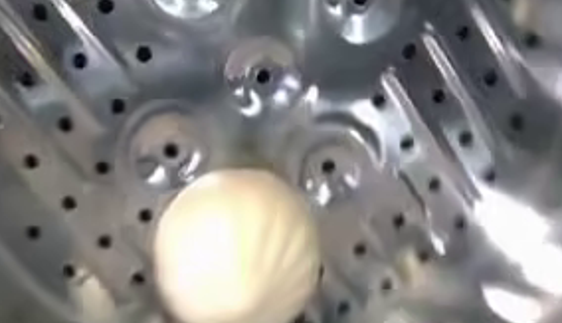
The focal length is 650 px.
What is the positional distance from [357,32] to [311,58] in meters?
0.02

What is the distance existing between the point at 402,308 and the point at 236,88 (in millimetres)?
136

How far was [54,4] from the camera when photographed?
0.26 meters

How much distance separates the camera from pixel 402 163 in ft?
1.02

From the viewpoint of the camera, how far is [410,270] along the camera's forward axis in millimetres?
324

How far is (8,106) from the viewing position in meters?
0.27

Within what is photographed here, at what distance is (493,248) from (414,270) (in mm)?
37

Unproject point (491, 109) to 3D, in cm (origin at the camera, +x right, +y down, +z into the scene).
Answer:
(9.4, -2.2, 31.3)

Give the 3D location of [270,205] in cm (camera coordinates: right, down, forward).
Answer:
(-0.5, 1.8, 26.6)

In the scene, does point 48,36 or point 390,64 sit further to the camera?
point 390,64

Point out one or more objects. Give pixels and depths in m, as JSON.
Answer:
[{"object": "baozi", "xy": [238, 254], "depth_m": 0.256}]

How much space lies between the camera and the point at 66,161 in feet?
0.91

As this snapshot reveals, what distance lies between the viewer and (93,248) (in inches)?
11.45

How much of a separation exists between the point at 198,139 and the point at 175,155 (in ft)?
0.04

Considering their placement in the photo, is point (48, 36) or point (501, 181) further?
point (501, 181)

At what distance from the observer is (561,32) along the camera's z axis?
30.6cm

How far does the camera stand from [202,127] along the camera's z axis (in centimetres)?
28.5
